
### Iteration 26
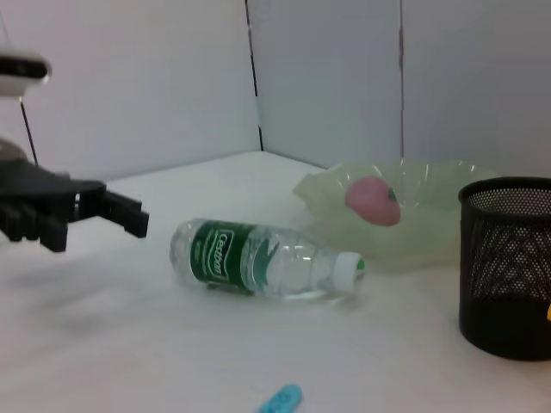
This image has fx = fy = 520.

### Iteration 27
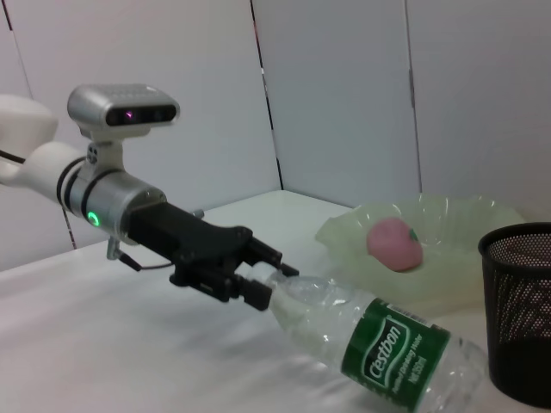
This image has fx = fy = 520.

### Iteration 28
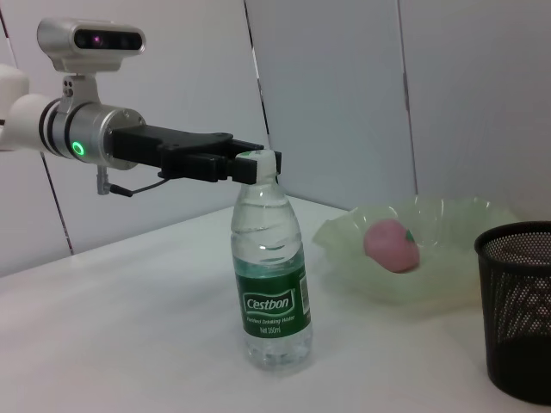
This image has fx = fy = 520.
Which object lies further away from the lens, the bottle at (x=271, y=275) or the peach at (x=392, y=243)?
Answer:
peach
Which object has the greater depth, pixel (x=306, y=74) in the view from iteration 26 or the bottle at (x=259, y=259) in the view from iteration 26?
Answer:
pixel (x=306, y=74) in the view from iteration 26
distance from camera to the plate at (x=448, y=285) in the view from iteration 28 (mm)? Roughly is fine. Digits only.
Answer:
530
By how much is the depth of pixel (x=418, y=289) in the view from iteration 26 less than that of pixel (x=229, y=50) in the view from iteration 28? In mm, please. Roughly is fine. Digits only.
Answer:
496
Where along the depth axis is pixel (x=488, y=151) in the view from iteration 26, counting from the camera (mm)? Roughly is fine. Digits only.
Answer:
574
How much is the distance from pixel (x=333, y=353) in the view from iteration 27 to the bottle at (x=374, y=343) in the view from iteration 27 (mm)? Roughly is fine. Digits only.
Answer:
31
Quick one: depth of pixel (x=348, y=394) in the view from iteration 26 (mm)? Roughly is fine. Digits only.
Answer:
333
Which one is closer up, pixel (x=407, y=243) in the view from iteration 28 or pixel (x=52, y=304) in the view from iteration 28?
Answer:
pixel (x=407, y=243) in the view from iteration 28
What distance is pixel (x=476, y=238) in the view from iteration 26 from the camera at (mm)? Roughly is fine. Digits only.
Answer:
347
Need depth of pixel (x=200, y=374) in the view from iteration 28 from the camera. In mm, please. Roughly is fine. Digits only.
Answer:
465
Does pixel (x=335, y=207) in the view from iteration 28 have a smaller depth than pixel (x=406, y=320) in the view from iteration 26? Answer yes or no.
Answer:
no
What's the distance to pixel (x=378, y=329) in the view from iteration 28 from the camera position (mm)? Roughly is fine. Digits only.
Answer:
488
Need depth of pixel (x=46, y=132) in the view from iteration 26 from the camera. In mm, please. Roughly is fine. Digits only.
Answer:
840
